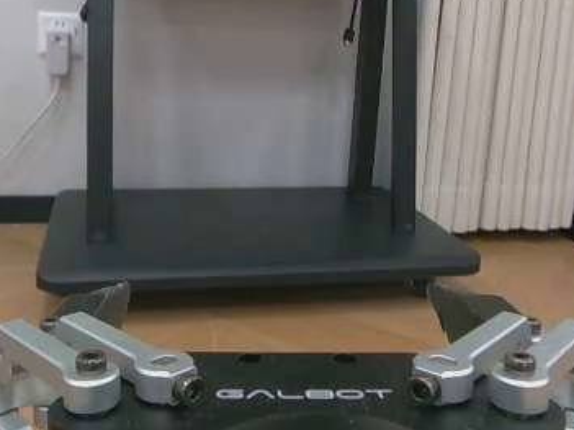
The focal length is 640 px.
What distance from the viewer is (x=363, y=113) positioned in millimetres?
1294

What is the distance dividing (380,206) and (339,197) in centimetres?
9.1

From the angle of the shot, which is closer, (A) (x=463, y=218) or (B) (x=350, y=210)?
(B) (x=350, y=210)

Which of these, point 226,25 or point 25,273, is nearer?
point 25,273

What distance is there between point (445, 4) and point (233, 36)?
1.400 ft

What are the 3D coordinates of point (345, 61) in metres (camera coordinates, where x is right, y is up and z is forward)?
(0.126, 0.332, 1.367)

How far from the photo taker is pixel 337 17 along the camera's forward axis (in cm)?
133.3

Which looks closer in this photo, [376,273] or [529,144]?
[376,273]

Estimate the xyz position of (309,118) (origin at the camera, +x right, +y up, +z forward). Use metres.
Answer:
(0.049, 0.211, 1.389)

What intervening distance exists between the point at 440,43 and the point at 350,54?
0.201 m

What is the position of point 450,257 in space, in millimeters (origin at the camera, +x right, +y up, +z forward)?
(263, -67, 1066)

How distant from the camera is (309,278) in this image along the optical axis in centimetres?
99.5

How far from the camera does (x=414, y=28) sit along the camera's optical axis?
3.640 ft

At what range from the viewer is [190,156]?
1.354 metres

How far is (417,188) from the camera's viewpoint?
4.343 ft

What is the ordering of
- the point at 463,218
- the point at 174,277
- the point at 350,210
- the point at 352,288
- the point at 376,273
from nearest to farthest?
the point at 174,277
the point at 376,273
the point at 352,288
the point at 350,210
the point at 463,218

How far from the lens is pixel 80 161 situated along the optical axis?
1307mm

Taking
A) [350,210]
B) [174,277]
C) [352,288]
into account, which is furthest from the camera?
[350,210]

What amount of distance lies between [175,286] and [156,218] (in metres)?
0.236

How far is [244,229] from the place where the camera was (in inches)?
44.04

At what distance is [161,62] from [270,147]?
0.297 m

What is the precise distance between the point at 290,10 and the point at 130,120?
40.4 cm

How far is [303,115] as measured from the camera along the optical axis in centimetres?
138.2
